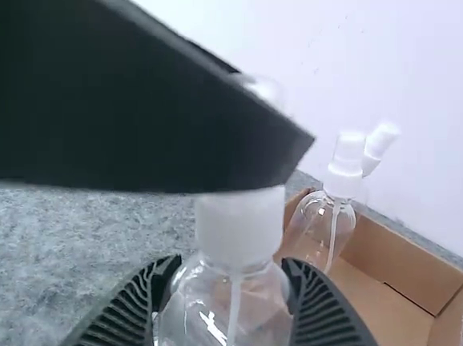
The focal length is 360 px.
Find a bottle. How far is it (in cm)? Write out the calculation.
Pixel: (224, 320)
Endpoints: (171, 283), (289, 283)
Apparent size = 289 - 171 = 118 px
True size: about 3.6 cm
Distance from the camera = focal length * true size / apparent size = 360 * 3.6 / 118 = 11.0 cm
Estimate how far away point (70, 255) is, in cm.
27.4
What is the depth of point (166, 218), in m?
0.343
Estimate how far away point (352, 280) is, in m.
0.343
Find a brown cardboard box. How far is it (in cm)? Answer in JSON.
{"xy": [409, 296], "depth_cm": 33.6}
